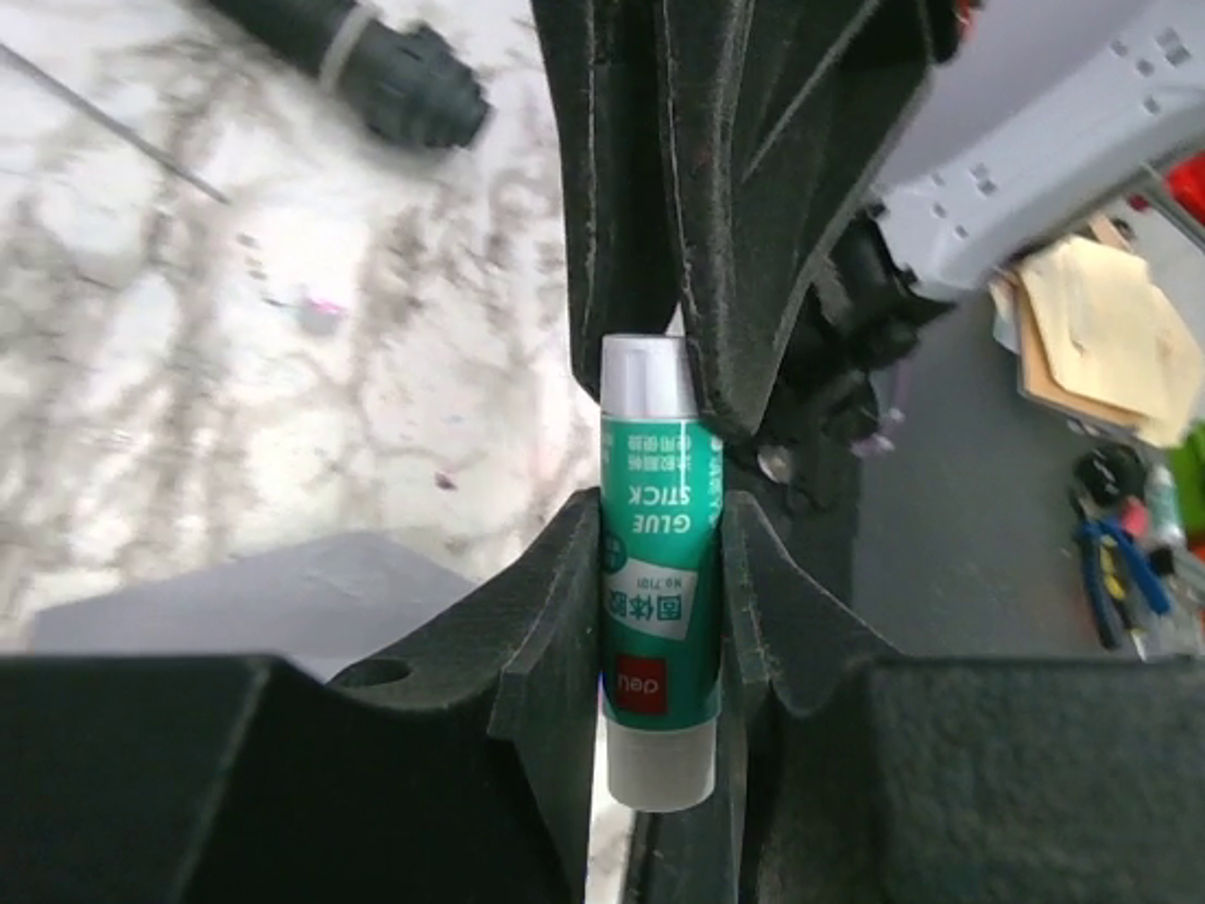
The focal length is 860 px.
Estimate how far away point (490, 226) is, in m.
0.526
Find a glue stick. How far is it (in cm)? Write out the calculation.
Position in the image: (662, 464)
Opposite edges: (661, 337), (661, 811)
Apparent size = 811 - 337 = 474 px
Actual size ≈ 7.2 cm
Depth = focal length × actual size / apparent size = 860 × 7.2 / 474 = 13.1 cm
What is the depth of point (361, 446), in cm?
41.8
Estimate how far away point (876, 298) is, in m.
0.519
